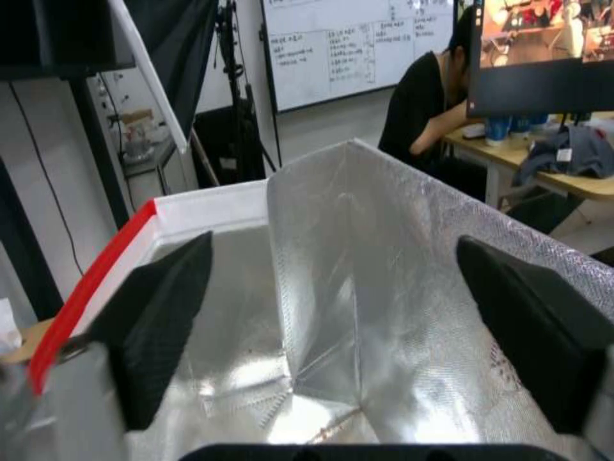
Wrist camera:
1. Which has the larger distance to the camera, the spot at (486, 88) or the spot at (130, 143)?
the spot at (130, 143)
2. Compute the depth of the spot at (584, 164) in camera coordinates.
856 millimetres
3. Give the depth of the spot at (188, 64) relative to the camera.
1026 millimetres
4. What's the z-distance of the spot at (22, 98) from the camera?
755 millimetres
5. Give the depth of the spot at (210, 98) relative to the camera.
2292 millimetres
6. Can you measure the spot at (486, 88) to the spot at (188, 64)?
987 millimetres
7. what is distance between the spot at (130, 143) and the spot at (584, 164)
1772 millimetres
